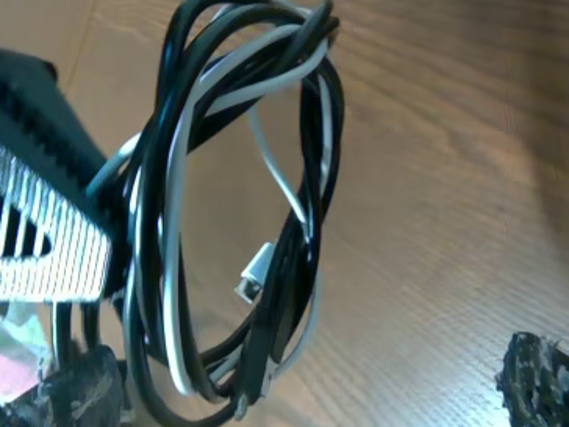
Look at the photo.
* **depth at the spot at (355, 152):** 34cm
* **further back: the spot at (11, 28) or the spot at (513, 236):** the spot at (11, 28)
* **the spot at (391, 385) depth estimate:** 29cm
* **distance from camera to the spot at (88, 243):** 11cm
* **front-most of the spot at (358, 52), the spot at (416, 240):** the spot at (416, 240)
